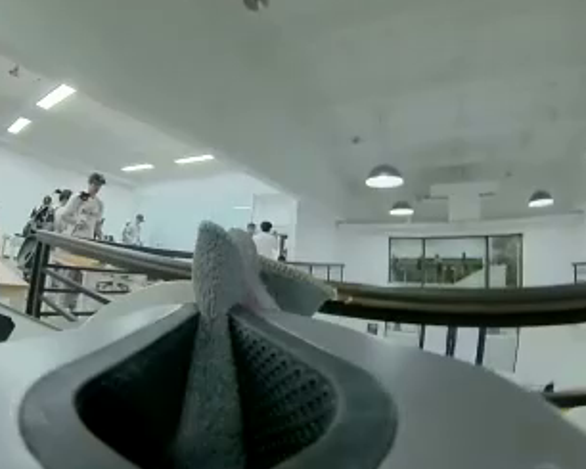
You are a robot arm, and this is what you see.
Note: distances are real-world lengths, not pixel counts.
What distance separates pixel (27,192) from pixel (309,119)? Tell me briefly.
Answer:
Around 6.20 m.
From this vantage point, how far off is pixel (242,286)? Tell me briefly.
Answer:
0.11 m, roughly.
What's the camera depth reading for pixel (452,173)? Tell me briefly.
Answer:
About 6.18 m.
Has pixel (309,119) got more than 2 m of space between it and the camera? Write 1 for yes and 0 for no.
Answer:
1
